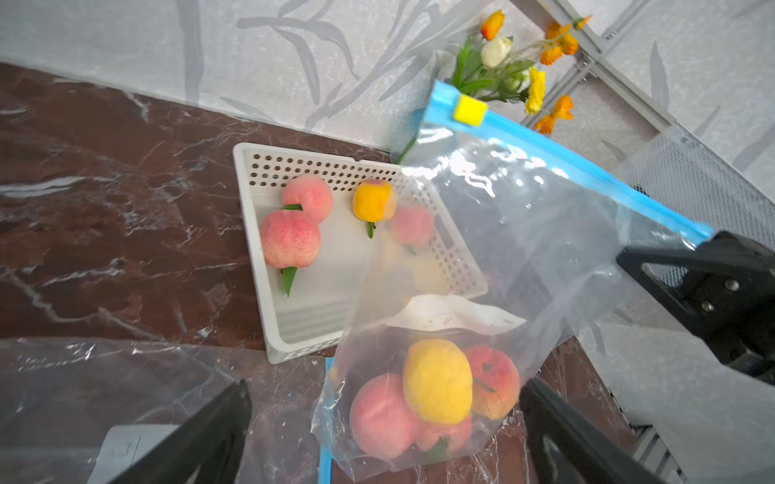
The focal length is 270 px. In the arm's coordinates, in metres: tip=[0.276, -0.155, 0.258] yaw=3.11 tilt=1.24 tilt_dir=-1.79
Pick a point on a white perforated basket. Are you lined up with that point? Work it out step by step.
White perforated basket: pixel (302, 320)
Going straight down, the gripper lands at: (261, 459)
Gap right in the picture ≈ 0.012 m
Gap up in the picture ≈ 0.133 m
Picture right, in the arm's axes = (cos(yaw), sin(yaw)) = (cos(3.11), sin(3.11)) = (-1.000, 0.032)
Picture up, in the arm's axes = (-sin(yaw), cos(yaw)) = (-0.032, -1.000)
Move = gap right × picture right + gap up × picture up = 0.012 × (-1.000, 0.032) + 0.133 × (-0.032, -1.000) = (-0.016, -0.133) m
Goal = tip + move = (0.276, -0.155) + (-0.016, -0.133) = (0.260, -0.288) m
Distance to move = √((-0.016)² + (-0.133)²) = 0.134 m
Lined up (within 0.02 m)? 0.134 ≥ 0.02, so no
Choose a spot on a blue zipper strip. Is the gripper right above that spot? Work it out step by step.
Blue zipper strip: pixel (639, 202)
Going straight down, the gripper lands at: (261, 459)
Gap right in the picture ≈ 0.179 m
Gap up in the picture ≈ 0.127 m
Picture right, in the arm's axes = (cos(yaw), sin(yaw)) = (cos(3.11), sin(3.11)) = (-1.000, 0.032)
Picture up, in the arm's axes = (-sin(yaw), cos(yaw)) = (-0.032, -1.000)
Move = gap right × picture right + gap up × picture up = 0.179 × (-1.000, 0.032) + 0.127 × (-0.032, -1.000) = (-0.183, -0.121) m
Goal = tip + move = (0.276, -0.155) + (-0.183, -0.121) = (0.093, -0.276) m
Distance to move = √((-0.183)² + (-0.121)²) = 0.219 m
Lined up (within 0.02 m)? 0.219 ≥ 0.02, so no
